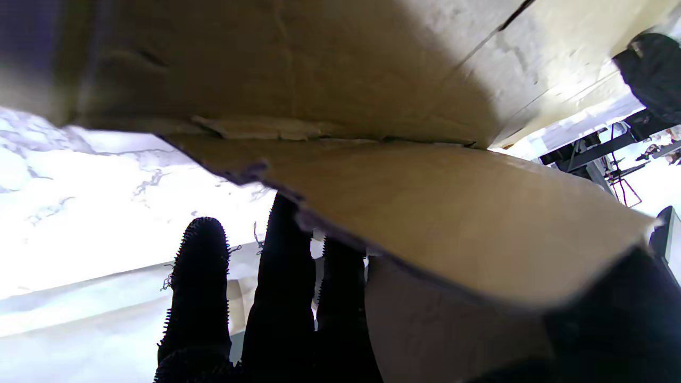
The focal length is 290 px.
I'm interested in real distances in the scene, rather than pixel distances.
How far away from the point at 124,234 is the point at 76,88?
0.535 ft

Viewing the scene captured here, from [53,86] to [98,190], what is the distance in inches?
3.11

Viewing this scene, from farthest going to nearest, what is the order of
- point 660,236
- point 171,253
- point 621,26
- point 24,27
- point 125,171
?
point 660,236 → point 171,253 → point 621,26 → point 125,171 → point 24,27

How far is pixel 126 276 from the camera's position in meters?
0.502

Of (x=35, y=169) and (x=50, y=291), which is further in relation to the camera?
(x=50, y=291)

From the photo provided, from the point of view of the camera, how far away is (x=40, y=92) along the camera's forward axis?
8.1 cm

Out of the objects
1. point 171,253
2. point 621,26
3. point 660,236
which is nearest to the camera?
point 621,26

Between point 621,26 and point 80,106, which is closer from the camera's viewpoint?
point 80,106

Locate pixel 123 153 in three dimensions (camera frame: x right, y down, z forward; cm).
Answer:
(-9.0, -1.8, 12.4)

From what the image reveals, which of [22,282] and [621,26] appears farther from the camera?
[22,282]

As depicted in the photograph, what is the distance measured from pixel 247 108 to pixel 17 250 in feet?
0.606

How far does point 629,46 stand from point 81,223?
0.399m

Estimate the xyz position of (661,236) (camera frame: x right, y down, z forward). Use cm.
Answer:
(66.2, 8.4, 57.5)

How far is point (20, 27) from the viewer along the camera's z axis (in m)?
0.065

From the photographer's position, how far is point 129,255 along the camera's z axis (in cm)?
26.5

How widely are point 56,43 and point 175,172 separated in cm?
9.1

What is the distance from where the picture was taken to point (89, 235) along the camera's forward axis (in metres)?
0.192

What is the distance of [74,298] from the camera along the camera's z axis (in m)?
0.455

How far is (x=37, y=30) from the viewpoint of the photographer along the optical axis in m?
0.066

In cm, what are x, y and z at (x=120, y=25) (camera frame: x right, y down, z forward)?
(-5.4, -4.3, 7.2)

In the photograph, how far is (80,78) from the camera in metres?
0.081

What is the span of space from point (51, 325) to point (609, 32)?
0.727m

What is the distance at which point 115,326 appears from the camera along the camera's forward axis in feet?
1.604
